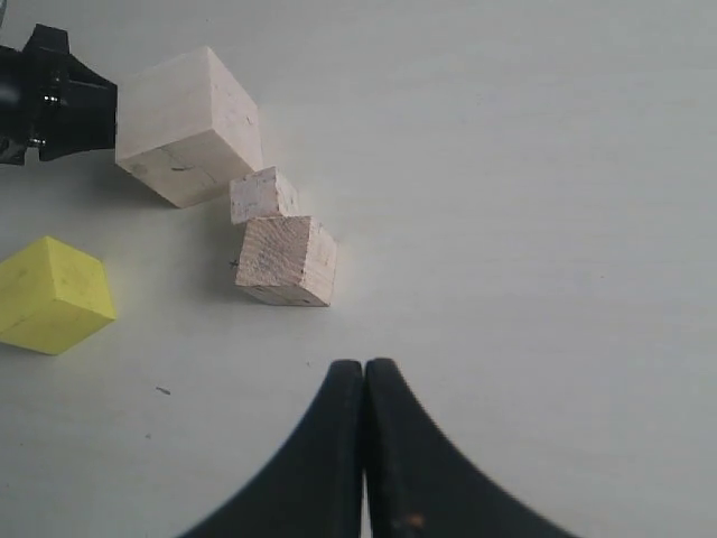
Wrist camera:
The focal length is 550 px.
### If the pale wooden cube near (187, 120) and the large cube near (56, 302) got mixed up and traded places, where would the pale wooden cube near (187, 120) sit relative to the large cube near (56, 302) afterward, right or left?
Left

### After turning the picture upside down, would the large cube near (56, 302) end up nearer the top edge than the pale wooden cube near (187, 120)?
Yes

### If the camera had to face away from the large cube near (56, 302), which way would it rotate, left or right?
Right

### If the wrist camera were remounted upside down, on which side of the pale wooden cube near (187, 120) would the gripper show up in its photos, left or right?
Left

